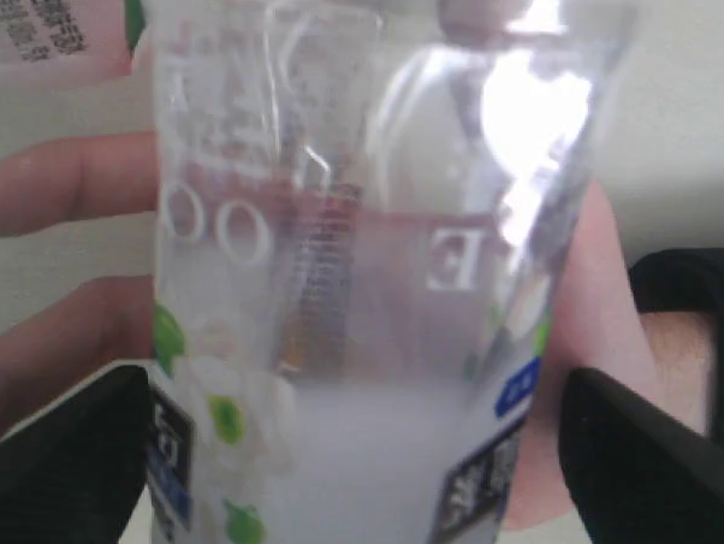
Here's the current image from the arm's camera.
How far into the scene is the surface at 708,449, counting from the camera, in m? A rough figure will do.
~0.09 meters
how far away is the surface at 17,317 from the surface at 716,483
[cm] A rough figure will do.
~19 centimeters
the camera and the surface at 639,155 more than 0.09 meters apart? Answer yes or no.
Yes
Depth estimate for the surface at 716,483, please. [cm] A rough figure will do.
~8 centimeters
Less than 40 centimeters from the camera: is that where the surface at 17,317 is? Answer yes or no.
Yes
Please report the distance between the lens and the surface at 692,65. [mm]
~195 millimeters
